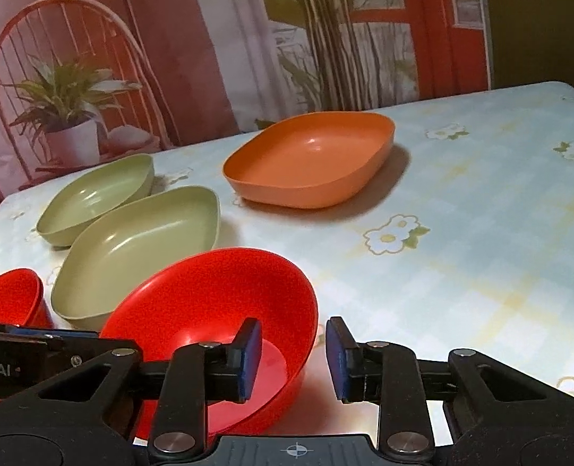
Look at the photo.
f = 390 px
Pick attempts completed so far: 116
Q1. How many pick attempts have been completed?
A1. 116 pick attempts

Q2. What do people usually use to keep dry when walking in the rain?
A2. An umbrella or a raincoat

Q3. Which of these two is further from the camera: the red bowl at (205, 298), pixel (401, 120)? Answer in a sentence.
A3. Pixel (401, 120), it's more distant.

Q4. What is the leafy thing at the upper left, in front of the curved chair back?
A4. A potted plant

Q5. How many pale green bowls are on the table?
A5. There are two pale green bowls.

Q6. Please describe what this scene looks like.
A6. Several red, green and orange bowls lie on a pale table covering with a flower pattern. The black fingers of a gripper are in front, close to a red bowl. Behind the table there is a chair back and a plant in a white pot.

